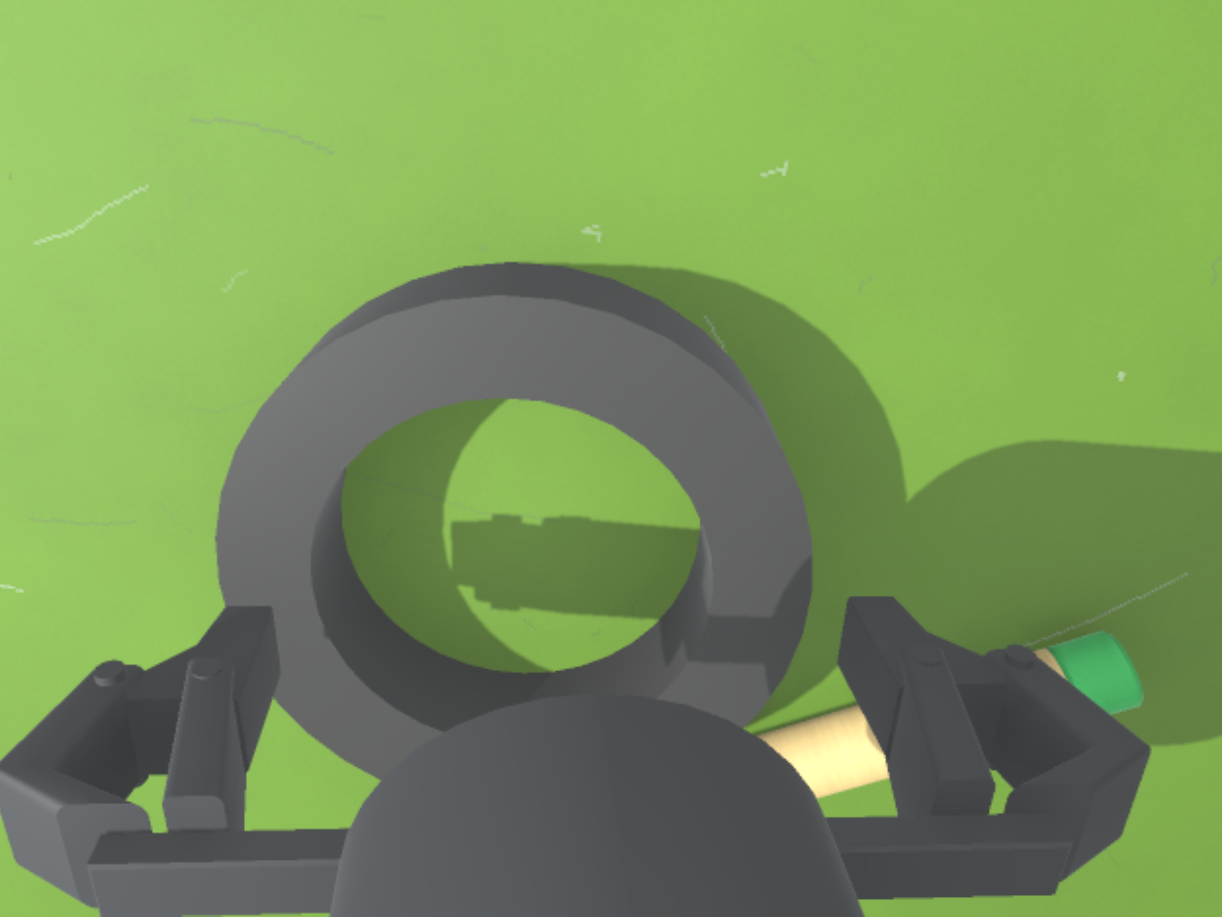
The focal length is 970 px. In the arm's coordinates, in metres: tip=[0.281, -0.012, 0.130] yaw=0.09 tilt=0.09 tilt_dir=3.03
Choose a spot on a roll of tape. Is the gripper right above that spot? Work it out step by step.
Roll of tape: pixel (530, 356)
Going straight down, the gripper lands at: (567, 546)
Gap right in the picture ≈ -0.006 m
Gap up in the picture ≈ 0.050 m
Picture right, in the arm's axes = (cos(yaw), sin(yaw)) = (cos(0.09), sin(0.09)) = (0.996, 0.090)
Picture up, in the arm's axes = (-sin(yaw), cos(yaw)) = (-0.090, 0.996)
Move = gap right × picture right + gap up × picture up = -0.006 × (0.996, 0.090) + 0.050 × (-0.090, 0.996) = (-0.010, 0.049) m
New position = tip + move = (0.281, -0.012) + (-0.010, 0.049) = (0.271, 0.037) m
Length of the move = √((-0.010)² + 0.049²) = 0.050 m
Lined up (within 0.02 m)? 0.050 ≥ 0.02, so no
